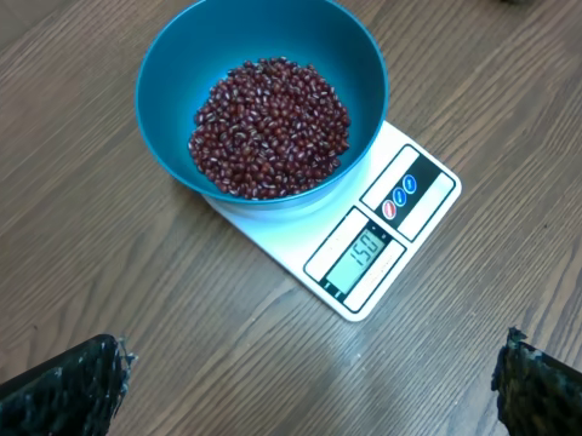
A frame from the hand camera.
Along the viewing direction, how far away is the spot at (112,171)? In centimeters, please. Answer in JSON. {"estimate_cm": 36.4}
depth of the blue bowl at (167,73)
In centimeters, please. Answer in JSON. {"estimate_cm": 29.0}
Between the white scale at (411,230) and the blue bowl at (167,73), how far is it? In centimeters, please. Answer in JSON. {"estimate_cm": 22.0}
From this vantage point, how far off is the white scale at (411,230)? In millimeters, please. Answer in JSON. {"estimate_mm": 313}
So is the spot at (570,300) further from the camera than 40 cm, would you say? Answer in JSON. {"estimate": false}
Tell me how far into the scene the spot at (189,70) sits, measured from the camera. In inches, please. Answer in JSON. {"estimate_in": 12.1}
